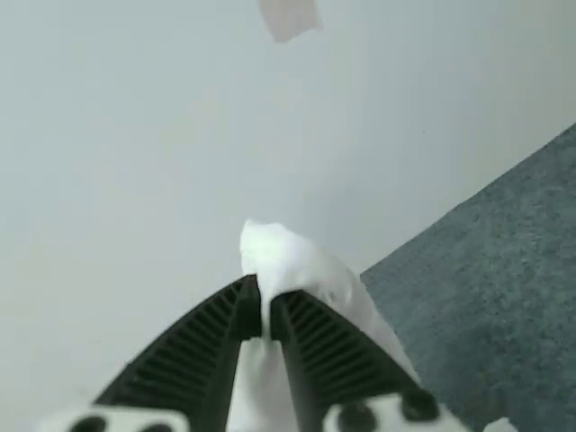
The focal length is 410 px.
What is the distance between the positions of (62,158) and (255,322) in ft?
1.325

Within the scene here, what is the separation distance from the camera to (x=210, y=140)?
46.7cm

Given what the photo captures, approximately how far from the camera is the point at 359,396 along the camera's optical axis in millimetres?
81

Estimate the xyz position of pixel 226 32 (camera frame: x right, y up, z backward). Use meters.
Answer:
(-0.064, 0.196, -0.433)

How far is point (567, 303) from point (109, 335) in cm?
52.0

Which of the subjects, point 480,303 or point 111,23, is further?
point 480,303

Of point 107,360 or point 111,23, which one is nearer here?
point 111,23

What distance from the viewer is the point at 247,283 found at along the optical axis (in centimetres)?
12.5

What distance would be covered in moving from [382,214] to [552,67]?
29.3cm

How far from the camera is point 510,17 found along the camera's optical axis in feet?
1.590

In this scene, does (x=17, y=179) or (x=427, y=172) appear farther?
(x=427, y=172)

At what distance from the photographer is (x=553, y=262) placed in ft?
1.557

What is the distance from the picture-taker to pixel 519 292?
18.41 inches

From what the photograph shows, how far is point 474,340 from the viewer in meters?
0.449

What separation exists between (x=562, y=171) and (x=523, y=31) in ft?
0.673

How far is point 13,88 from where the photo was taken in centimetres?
41.2

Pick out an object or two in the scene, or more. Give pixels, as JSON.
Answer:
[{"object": "white cloth", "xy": [297, 266]}]

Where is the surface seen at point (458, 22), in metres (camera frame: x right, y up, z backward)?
(0.198, 0.223, -0.469)
